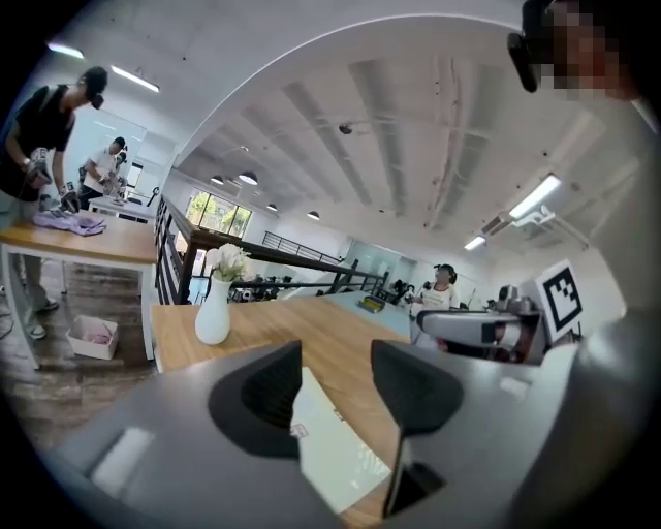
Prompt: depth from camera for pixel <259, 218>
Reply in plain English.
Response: Pixel <259, 218> is at a depth of 743 centimeters.

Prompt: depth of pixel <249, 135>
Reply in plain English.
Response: The z-distance from the camera to pixel <249, 135> is 331 centimeters.

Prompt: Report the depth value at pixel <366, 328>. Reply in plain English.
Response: In camera coordinates, pixel <366, 328> has a depth of 94 centimeters.

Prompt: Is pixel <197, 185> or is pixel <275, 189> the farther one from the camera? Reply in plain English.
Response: In this photo, of pixel <197, 185> and pixel <275, 189>, the more distant one is pixel <275, 189>.

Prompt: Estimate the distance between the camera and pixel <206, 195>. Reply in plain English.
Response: The estimated depth of pixel <206, 195> from the camera is 526 centimeters.

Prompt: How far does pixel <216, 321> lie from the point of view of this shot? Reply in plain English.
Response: The camera depth at pixel <216, 321> is 34 centimeters.

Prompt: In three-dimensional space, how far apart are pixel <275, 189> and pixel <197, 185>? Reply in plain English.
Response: The segment joining pixel <275, 189> and pixel <197, 185> has a length of 329 centimeters.

